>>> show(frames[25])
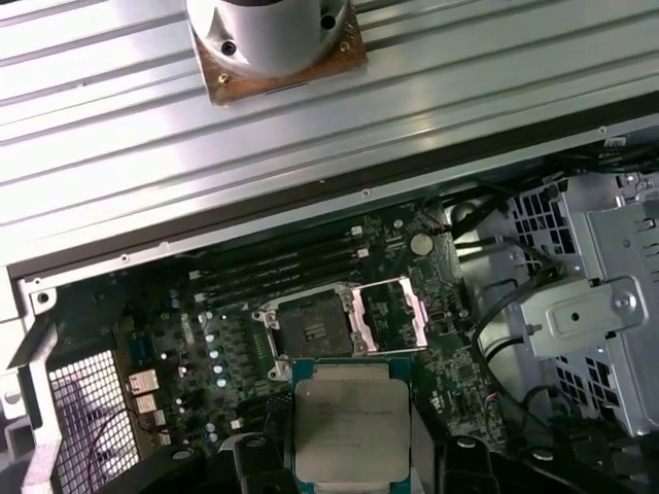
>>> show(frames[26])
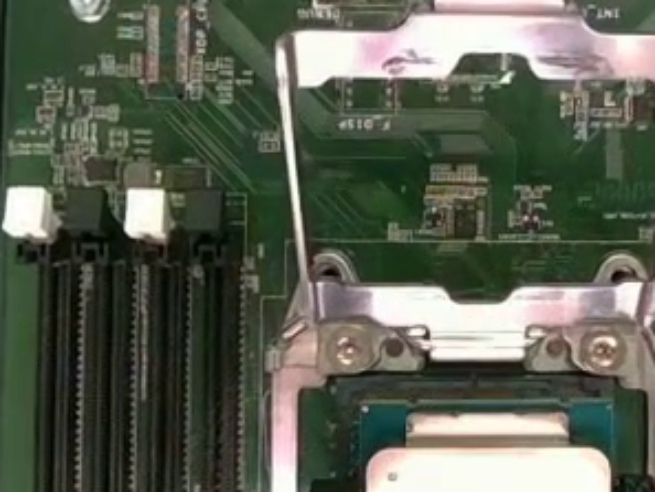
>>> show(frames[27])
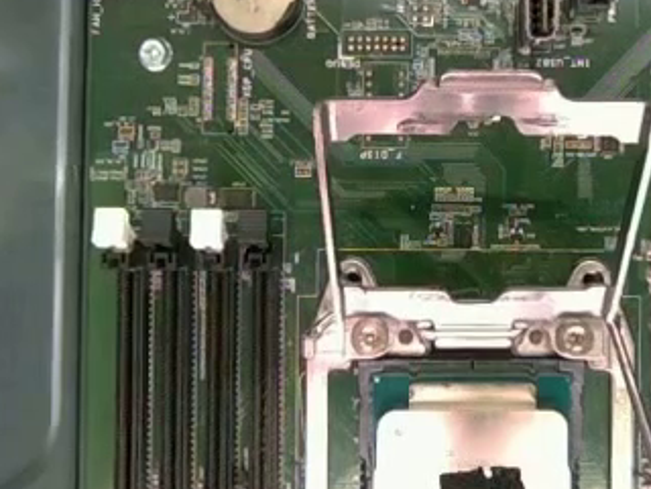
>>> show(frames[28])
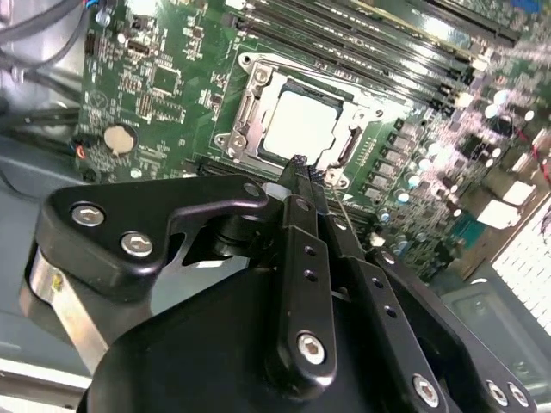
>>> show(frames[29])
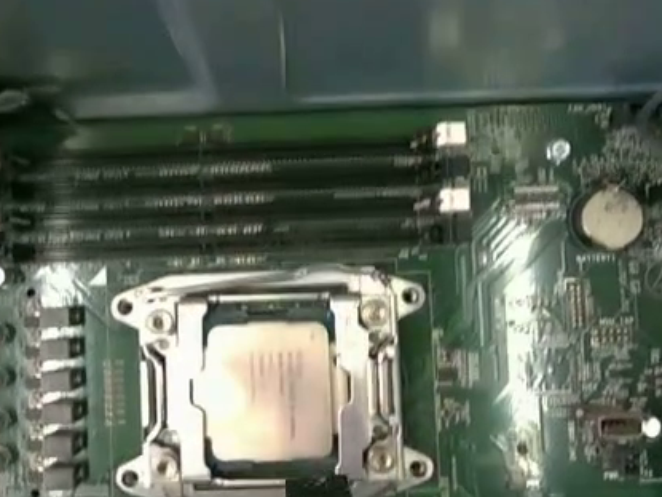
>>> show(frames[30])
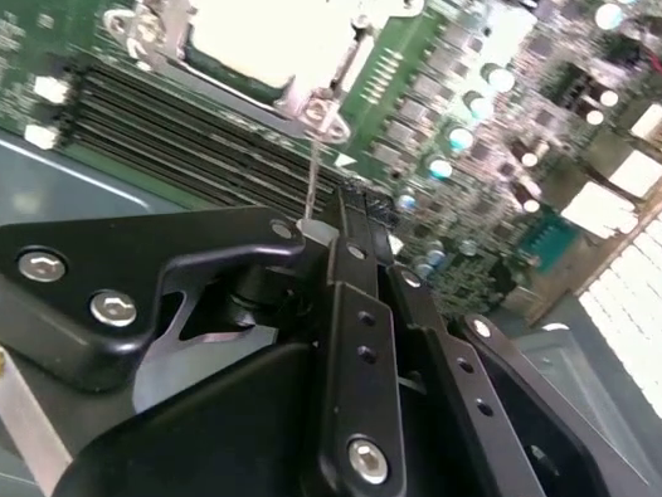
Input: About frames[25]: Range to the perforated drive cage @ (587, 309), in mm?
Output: Around 291 mm.
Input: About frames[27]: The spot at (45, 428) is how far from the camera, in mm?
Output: It's about 189 mm away.
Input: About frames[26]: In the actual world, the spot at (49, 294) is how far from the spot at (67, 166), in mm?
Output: That's roughly 24 mm.
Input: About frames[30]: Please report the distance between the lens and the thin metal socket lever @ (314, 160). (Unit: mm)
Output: It's about 215 mm away.
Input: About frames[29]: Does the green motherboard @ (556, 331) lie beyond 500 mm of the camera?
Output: no
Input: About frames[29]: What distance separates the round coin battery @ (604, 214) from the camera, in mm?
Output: Its depth is about 212 mm.
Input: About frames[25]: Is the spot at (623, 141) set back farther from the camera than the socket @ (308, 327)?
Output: no
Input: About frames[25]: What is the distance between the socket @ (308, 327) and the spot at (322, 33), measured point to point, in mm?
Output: It's about 267 mm.
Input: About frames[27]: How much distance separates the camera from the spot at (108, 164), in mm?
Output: The depth is 195 mm.
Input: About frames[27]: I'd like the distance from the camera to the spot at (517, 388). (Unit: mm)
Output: Approximately 180 mm.
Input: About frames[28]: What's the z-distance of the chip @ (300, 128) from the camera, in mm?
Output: Close to 226 mm.
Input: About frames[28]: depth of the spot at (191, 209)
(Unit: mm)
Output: Close to 91 mm.
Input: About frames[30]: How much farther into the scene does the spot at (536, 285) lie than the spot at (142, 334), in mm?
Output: Approximately 163 mm.
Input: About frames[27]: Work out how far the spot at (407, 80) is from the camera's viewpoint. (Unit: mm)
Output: Maybe 186 mm.
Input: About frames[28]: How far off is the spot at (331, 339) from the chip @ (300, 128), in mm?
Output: About 177 mm apart.
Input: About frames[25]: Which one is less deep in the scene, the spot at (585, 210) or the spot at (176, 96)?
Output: The spot at (585, 210) is nearer the lens.
